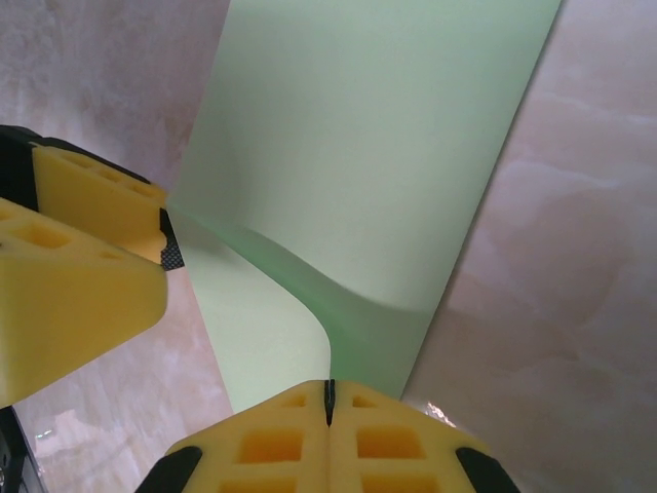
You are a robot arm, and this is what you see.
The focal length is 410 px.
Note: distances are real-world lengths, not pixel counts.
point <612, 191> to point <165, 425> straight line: 0.189 metres
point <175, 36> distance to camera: 0.171 metres
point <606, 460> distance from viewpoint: 0.079 metres
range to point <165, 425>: 0.182 metres
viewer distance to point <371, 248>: 0.112 metres
